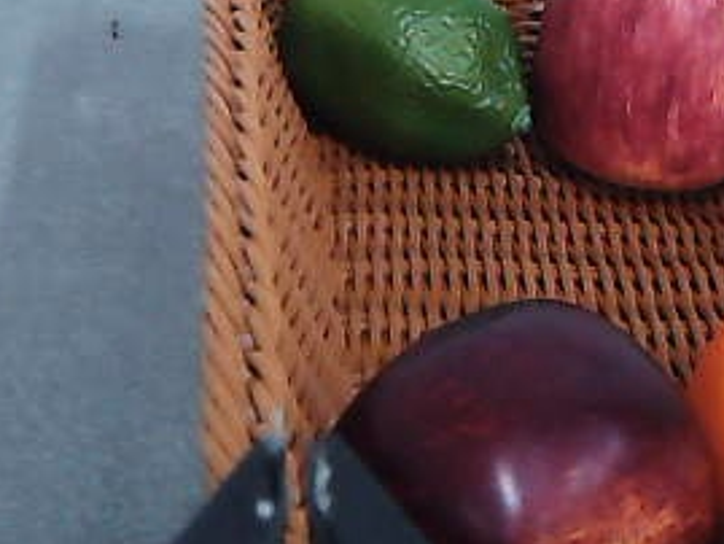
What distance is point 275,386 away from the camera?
212 mm

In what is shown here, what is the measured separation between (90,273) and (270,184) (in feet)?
0.298

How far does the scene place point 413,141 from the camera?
0.358m

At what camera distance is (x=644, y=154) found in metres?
0.345

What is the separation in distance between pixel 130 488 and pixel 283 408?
81mm

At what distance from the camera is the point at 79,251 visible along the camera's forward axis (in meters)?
0.345

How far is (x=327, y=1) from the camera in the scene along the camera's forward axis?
0.356 metres

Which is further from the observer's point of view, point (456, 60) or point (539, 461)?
point (456, 60)

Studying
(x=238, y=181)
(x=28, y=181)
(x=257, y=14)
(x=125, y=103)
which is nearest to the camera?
(x=238, y=181)

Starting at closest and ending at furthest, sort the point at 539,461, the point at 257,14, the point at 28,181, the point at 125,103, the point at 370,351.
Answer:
the point at 539,461
the point at 370,351
the point at 257,14
the point at 28,181
the point at 125,103

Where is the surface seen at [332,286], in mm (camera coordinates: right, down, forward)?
(-8, 4, 319)

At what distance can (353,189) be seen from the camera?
363 mm

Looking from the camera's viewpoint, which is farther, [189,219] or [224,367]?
[189,219]

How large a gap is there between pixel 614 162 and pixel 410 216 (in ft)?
0.198

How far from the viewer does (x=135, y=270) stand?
1.117 ft

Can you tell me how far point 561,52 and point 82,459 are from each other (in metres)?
0.174

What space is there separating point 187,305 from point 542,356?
0.454 ft

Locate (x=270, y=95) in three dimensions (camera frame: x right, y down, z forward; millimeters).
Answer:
(-24, -46, 314)

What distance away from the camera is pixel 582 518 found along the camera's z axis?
20.1 centimetres

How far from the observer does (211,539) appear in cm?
10.4

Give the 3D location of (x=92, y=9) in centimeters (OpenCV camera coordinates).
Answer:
(-10.5, -10.3, 46.8)

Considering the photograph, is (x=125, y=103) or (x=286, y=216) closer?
(x=286, y=216)

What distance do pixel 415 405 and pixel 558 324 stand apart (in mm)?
33
